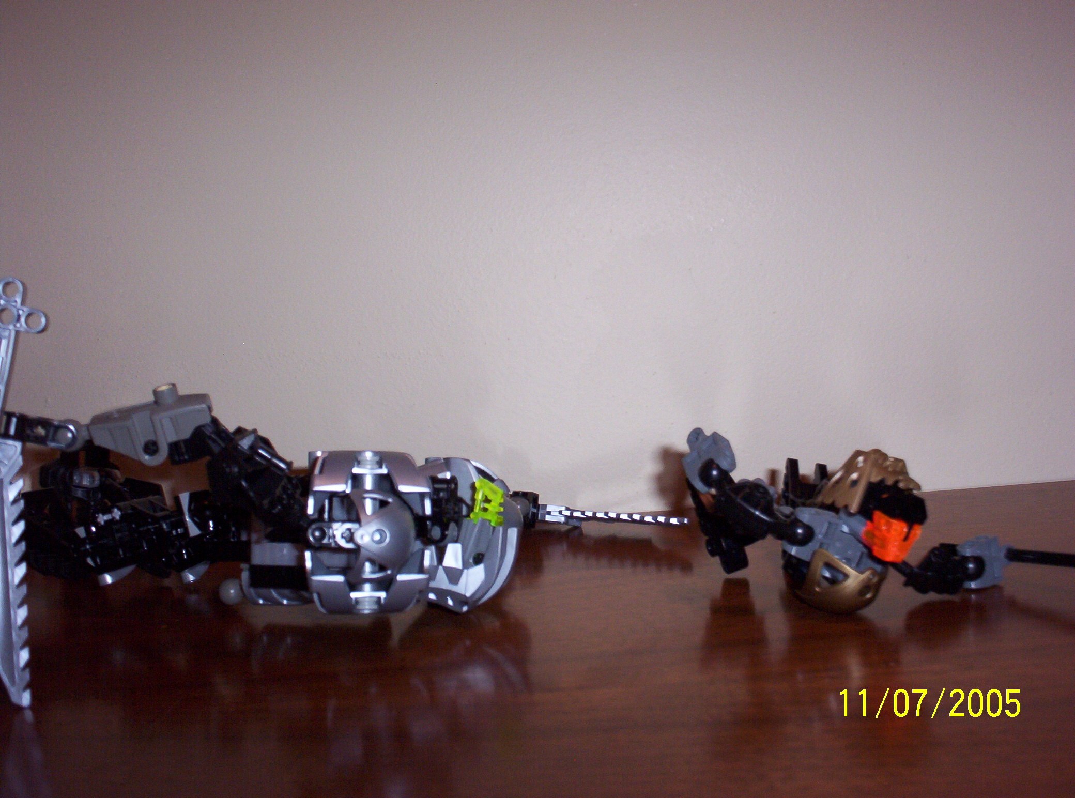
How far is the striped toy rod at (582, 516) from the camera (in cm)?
54.2
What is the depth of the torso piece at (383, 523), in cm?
42.5
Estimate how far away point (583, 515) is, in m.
0.538
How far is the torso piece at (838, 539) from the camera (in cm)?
41.1
